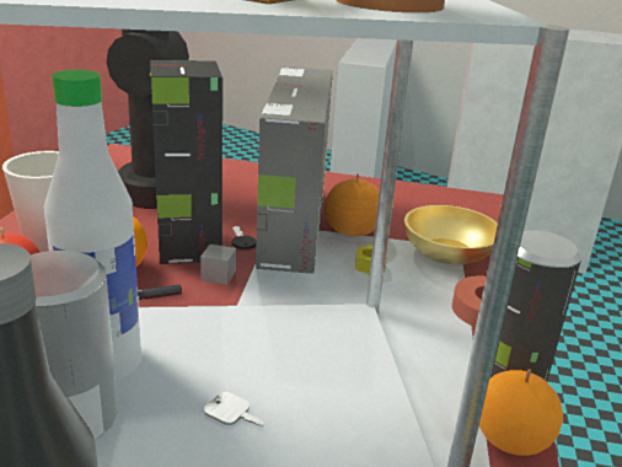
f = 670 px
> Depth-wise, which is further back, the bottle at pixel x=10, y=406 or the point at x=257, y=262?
the point at x=257, y=262
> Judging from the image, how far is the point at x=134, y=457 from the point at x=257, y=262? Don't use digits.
eleven inches
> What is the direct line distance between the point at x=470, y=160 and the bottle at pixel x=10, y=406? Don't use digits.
ninety-five inches
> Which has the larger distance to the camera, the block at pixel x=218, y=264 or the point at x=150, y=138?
the point at x=150, y=138
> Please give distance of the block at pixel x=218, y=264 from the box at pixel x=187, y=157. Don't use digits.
four inches
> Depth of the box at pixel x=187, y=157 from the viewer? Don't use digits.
twenty-six inches
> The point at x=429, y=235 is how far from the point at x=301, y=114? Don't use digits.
nine inches
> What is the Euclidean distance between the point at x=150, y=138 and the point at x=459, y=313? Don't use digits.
sixteen inches
